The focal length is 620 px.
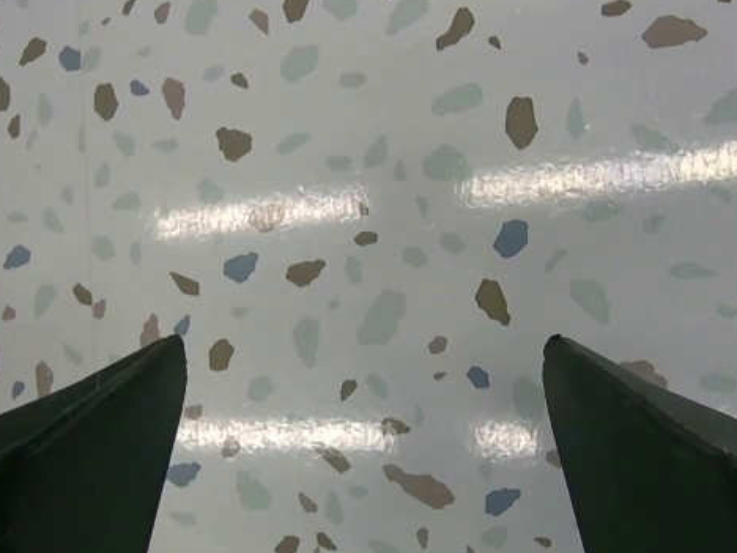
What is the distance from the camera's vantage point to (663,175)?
225 mm

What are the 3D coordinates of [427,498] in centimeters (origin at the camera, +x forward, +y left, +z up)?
(25.3, -2.4, -9.1)

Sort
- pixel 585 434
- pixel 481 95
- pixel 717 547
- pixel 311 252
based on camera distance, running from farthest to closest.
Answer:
pixel 311 252
pixel 481 95
pixel 585 434
pixel 717 547

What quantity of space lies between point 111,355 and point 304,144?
142mm

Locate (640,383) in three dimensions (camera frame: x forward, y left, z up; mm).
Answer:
(110, -49, -19)

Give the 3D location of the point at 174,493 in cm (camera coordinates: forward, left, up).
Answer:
(29.2, 9.2, -10.3)

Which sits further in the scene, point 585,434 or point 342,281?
point 342,281

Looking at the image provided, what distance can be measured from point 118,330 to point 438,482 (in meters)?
0.17

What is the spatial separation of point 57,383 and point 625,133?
29.0cm

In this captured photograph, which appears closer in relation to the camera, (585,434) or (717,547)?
(717,547)

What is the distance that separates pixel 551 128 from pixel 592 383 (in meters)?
0.15

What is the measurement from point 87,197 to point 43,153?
0.04 meters

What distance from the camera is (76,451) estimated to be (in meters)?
0.09

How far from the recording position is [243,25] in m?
0.28

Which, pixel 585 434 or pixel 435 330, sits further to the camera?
pixel 435 330

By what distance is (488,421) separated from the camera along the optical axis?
245 mm

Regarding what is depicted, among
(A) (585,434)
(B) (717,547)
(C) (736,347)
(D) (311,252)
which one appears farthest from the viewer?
(D) (311,252)

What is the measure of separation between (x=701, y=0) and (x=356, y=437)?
0.21 m

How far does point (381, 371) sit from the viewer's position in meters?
0.26

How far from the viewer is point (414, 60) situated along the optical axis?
25.5 centimetres

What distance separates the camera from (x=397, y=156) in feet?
0.84

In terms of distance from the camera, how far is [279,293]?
275 millimetres

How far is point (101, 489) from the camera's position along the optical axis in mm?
102
